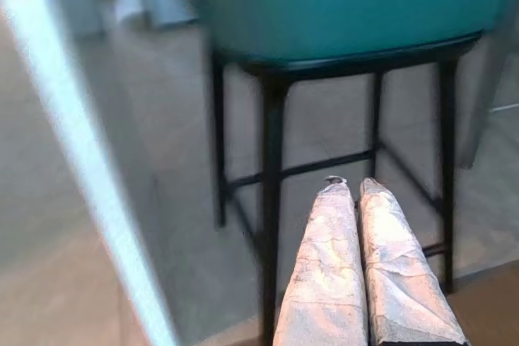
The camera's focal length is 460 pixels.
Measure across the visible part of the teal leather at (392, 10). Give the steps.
Real size ≈ 37.4 cm
Edge pixels: (196, 10), (500, 10)
Size in pixels = 500 - 196 = 304 px
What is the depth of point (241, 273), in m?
1.016
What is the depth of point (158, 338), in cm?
82.8
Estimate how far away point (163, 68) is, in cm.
178.6
